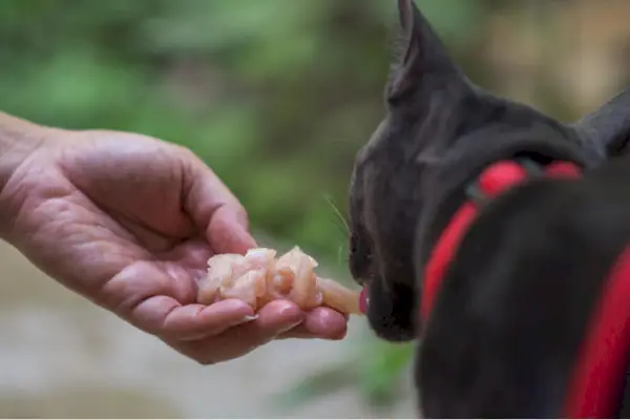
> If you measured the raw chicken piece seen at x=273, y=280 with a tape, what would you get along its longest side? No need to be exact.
3 inches.
